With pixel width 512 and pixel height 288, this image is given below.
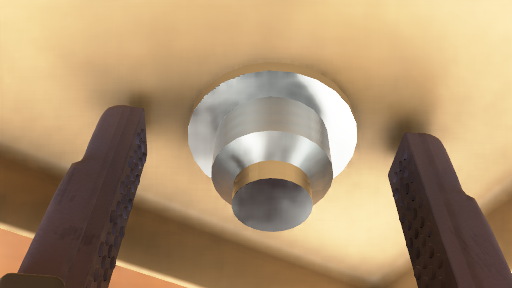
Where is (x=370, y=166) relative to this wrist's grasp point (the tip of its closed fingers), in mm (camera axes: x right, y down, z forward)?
(31, 7, 15)

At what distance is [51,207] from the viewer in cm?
9.4

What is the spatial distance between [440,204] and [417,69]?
1.42 inches

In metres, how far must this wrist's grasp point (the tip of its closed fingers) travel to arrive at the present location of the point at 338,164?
0.023

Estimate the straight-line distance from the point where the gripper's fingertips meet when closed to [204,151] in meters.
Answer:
0.021

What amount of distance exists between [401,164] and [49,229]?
87 millimetres

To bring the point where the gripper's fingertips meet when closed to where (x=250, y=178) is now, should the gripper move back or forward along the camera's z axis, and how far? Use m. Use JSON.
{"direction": "back", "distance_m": 0.019}

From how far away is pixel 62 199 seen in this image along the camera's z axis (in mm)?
96

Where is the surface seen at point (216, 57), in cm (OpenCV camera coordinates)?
(-1.0, -2.2, 12.1)

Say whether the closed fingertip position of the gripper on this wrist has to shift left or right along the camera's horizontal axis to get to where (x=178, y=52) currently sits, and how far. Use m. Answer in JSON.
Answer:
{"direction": "left", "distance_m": 0.024}

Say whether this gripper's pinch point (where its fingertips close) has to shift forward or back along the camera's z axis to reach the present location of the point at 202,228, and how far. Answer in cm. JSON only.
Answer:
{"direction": "forward", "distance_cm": 3.2}

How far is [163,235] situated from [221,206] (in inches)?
0.84

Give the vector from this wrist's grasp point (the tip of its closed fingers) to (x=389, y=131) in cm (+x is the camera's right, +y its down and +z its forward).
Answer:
(3.4, -0.3, 0.5)

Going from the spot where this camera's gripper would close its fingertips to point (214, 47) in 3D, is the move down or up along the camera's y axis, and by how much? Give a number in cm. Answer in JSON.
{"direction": "up", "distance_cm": 2.4}

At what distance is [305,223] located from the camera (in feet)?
0.538

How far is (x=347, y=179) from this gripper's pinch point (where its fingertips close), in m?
0.033

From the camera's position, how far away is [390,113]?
0.430ft

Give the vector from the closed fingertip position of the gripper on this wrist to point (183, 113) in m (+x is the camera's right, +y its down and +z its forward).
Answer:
(-0.025, -0.008, 0.003)

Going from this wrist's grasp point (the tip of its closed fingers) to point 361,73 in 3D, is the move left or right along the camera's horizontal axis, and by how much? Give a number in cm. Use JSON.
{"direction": "right", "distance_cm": 2.3}

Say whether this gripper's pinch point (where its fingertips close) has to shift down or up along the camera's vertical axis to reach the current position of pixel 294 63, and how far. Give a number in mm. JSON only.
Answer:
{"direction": "up", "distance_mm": 20}
